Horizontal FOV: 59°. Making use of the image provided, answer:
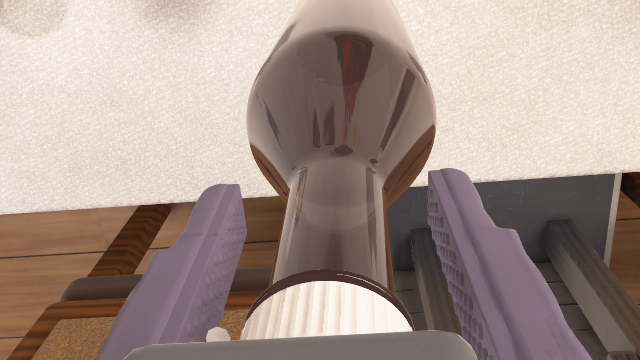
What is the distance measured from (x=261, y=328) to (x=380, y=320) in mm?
20

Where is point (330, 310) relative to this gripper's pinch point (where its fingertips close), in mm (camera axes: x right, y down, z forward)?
(-3, 15, -74)

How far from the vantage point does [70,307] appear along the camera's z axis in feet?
3.33

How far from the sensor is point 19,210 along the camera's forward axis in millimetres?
710

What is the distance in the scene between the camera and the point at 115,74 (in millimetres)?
636

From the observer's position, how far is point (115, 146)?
0.67 m

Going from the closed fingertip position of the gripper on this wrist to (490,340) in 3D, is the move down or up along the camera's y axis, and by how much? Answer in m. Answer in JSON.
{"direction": "down", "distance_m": 0.020}

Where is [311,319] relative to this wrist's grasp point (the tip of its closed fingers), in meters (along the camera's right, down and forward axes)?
(-0.006, 0.016, -0.076)

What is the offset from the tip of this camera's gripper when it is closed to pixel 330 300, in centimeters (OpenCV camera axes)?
(-0.3, 1.4, -7.1)

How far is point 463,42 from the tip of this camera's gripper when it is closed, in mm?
490

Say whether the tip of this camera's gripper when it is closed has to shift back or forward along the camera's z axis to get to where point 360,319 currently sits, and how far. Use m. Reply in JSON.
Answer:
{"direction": "back", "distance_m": 0.075}

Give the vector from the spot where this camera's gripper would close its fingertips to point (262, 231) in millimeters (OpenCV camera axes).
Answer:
(-162, 135, 1400)

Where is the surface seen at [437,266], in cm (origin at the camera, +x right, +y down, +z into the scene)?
(23.6, 17.4, 114.8)

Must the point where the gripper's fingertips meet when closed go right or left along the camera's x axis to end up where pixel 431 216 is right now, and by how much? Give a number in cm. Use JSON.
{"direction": "right", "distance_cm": 2.7}

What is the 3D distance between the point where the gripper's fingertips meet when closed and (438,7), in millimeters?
481

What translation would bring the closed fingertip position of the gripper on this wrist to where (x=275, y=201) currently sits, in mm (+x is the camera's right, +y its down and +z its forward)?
(-124, 51, 1362)

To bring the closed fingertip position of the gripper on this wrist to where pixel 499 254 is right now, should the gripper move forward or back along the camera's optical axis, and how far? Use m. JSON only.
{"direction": "back", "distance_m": 0.051}

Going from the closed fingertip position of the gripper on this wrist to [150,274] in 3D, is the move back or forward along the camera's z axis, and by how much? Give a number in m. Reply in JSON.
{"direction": "back", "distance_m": 0.045}
